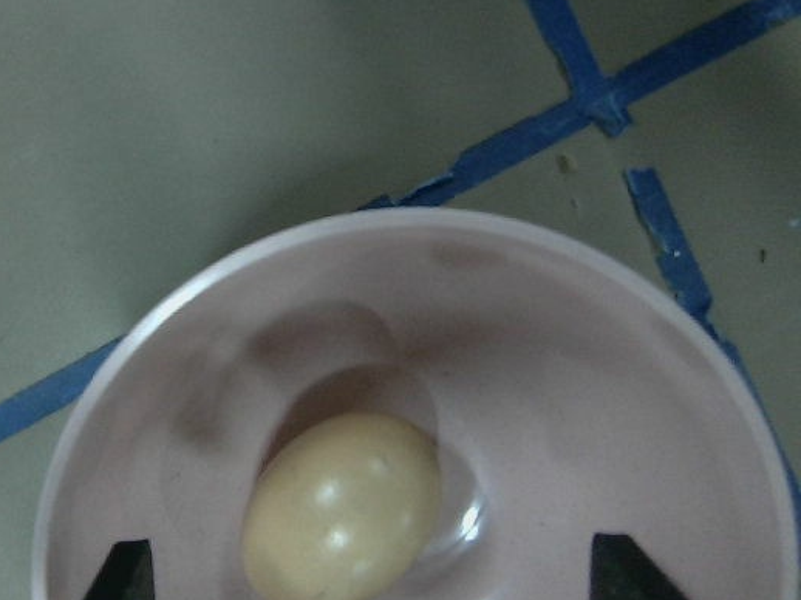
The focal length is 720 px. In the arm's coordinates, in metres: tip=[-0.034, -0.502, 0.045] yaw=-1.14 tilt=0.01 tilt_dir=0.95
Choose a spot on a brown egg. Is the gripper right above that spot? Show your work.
Brown egg: pixel (340, 511)
Spot straight below the gripper: (362, 531)
Gap right in the image: about -0.006 m
Gap up in the image: about 0.005 m
Image right, in the arm's axes = (cos(yaw), sin(yaw)) = (cos(-1.14), sin(-1.14)) = (0.418, -0.909)
Image up, in the arm's axes = (-sin(yaw), cos(yaw)) = (0.909, 0.418)
Move = gap right * image right + gap up * image up = -0.006 * (0.418, -0.909) + 0.005 * (0.909, 0.418) = (0.002, 0.008) m
Target = tip + move = (-0.034, -0.502) + (0.002, 0.008) = (-0.032, -0.494) m
Length of the move = sqrt(0.002^2 + 0.008^2) = 0.008 m
Lined up (within 0.02 m)? 0.008 < 0.02, so yes
